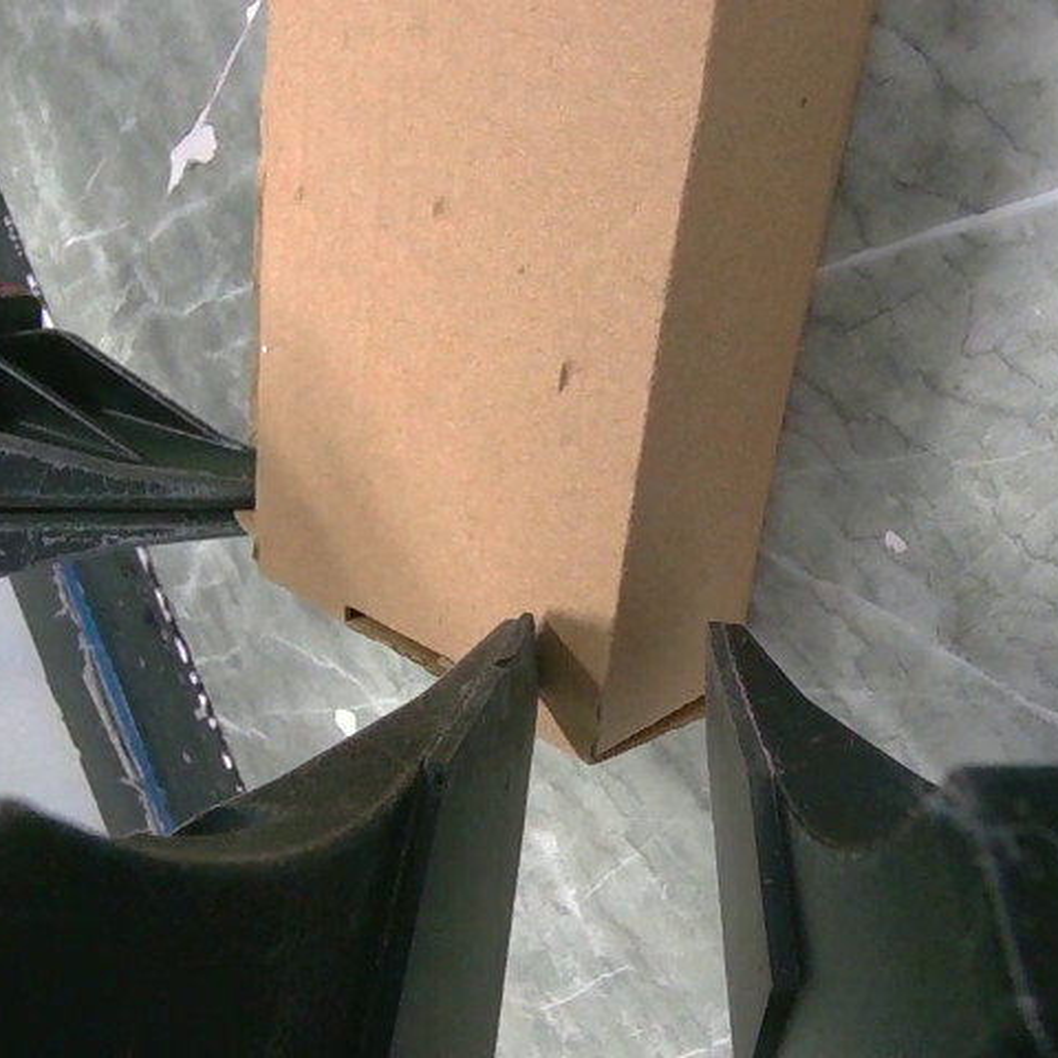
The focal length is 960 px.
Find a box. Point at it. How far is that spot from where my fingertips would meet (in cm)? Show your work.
Where the fingertips would meet: pixel (626, 644), depth ≈ 14.9 cm
Box: pixel (552, 164), depth ≈ 13.3 cm
Ahead = object depth - fingertip depth = 13.3 - 14.9 = -1.6 cm
Right of the fingertips ≈ -1.0 cm
Down from the fingertips ≈ -6.9 cm
Total distance = √(ahead² + right² + down²) = √((-1.6)² + (-1.0)² + (-6.9)²) = 7.2 cm
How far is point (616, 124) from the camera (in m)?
0.126
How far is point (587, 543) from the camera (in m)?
0.141
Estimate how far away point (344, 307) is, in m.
0.163
